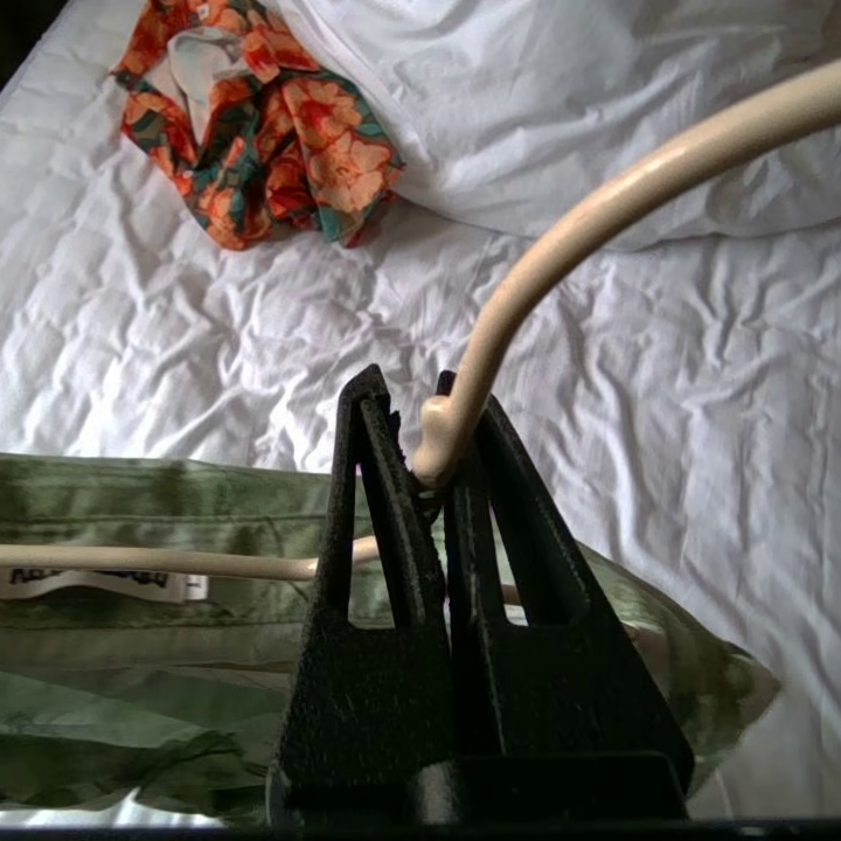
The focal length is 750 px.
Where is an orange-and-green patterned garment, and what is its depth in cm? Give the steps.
Position in the image: (257, 130)
Opposite edges: (175, 186), (320, 65)
Apparent size = √((320 − 175)² + (186 − 65)²) = 189 px
True size ≈ 22.5 cm
Depth = focal length × true size ÷ apparent size = 750 × 22.5 ÷ 189 = 89.3 cm
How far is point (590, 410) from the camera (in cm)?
79.3
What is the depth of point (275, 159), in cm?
83.9
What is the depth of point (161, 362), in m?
0.82
